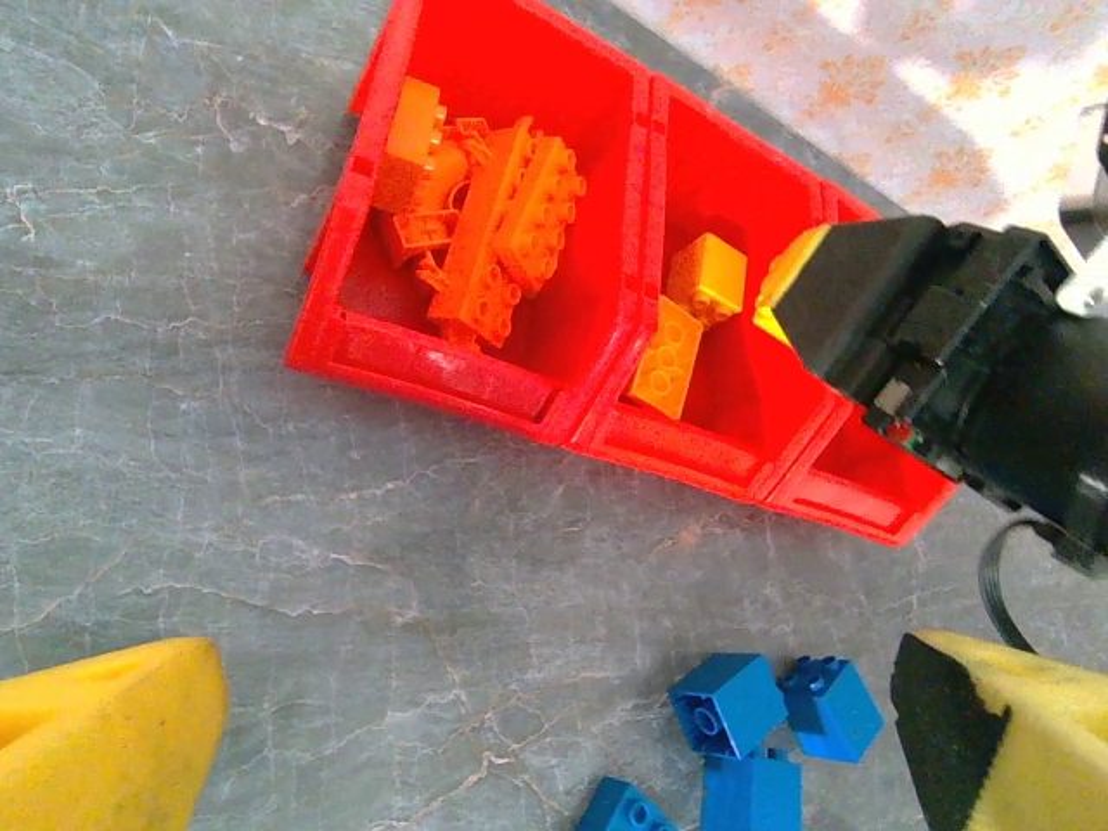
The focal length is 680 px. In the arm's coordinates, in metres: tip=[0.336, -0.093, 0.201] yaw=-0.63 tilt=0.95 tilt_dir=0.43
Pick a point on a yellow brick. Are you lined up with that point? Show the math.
Yellow brick: at (705, 284)
Where the gripper would land if it went straight down: (269, 662)
Offset right in the picture ≈ 0.191 m
Offset up in the picture ≈ 0.188 m
Picture right, in the arm's axes = (cos(yaw), sin(yaw)) = (cos(-0.63), sin(-0.63)) = (0.808, -0.589)
Picture up, in the arm's axes = (-sin(yaw), cos(yaw)) = (0.589, 0.808)
Move = offset right × picture right + offset up × picture up = 0.191 × (0.808, -0.589) + 0.188 × (0.589, 0.808) = (0.265, 0.039) m
Target = tip + move = (0.336, -0.093) + (0.265, 0.039) = (0.601, -0.054) m
Length of the move = √(0.265² + 0.039²) = 0.268 m
Lined up (within 0.02 m)? 0.268 ≥ 0.02, so no
